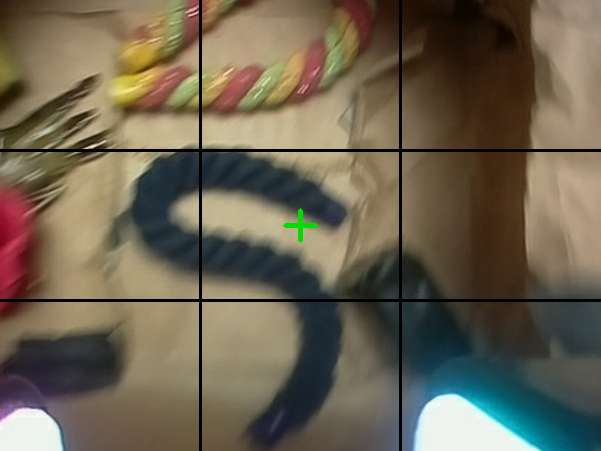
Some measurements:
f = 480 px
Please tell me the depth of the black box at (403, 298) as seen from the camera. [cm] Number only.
17.5

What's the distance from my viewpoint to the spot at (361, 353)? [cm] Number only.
21.0

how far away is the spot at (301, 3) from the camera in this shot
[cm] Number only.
21.6

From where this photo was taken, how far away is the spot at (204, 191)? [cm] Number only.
20.6

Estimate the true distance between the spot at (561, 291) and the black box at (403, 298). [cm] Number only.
6.2

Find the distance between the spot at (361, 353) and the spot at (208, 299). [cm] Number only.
7.0

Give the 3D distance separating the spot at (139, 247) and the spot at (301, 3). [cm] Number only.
13.1

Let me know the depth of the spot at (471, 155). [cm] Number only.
22.0

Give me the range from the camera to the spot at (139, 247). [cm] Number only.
20.1

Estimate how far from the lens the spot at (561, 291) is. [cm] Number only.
12.0

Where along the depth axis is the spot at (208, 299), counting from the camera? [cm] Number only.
20.4

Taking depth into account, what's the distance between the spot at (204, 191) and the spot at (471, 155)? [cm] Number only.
11.8

